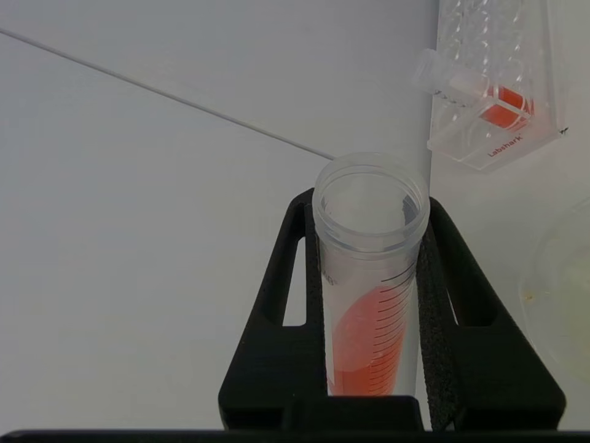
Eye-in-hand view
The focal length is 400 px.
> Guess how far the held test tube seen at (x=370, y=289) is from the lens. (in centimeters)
11.5 cm.
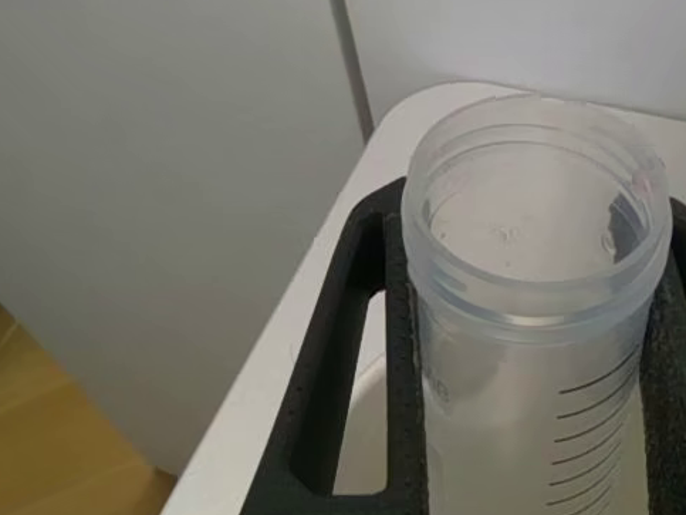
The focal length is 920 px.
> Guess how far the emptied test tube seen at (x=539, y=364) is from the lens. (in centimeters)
10.9 cm.
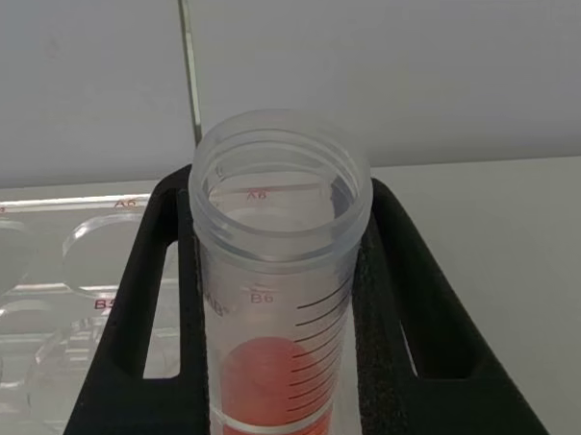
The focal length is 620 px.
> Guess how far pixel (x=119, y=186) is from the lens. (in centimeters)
30.4 cm.
